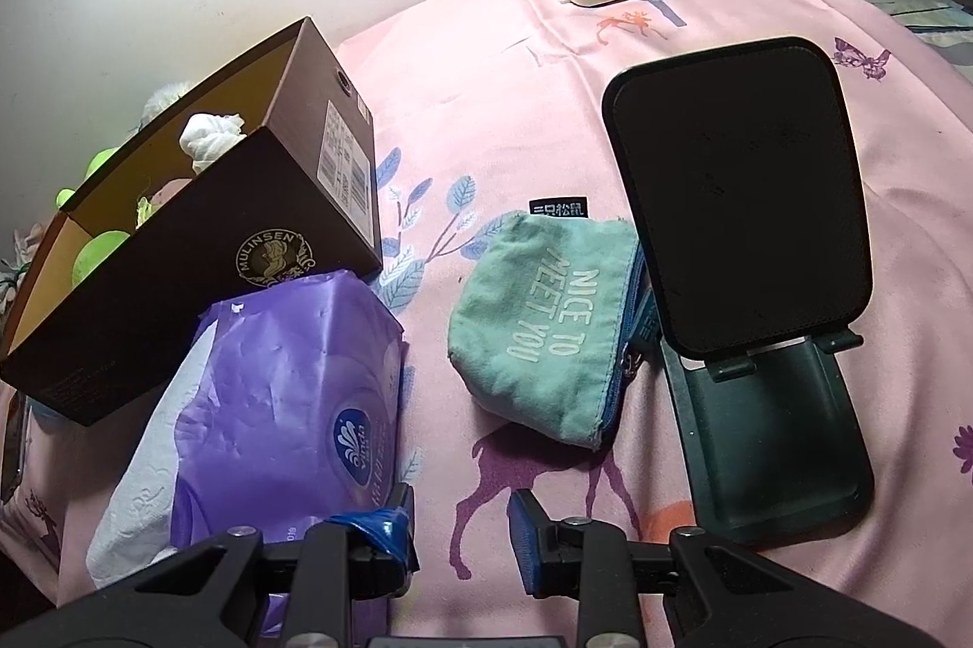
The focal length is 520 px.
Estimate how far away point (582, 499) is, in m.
0.186
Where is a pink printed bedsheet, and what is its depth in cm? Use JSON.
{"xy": [484, 85], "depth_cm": 35.0}
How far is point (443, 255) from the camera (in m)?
0.273
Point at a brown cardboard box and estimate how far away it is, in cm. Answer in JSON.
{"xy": [261, 220], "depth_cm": 23.8}
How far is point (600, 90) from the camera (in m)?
0.289
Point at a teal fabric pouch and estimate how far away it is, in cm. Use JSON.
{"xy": [541, 322], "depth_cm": 21.2}
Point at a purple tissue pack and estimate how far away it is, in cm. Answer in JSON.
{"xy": [288, 428], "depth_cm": 17.5}
